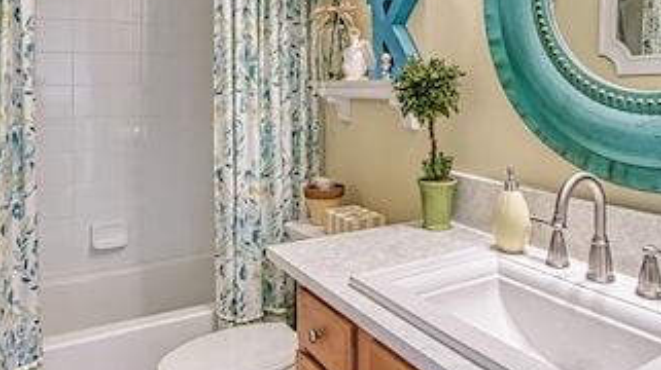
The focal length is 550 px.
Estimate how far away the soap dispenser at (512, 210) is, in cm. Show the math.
Endpoints: (512, 166), (506, 254)
Real size ≈ 22.1 cm
Size in pixels = √((512 − 506)² + (254 − 166)²) = 88 px
Distance = focal length × real size / size in pixels = 550 × 22.1 / 88 = 138.1 cm
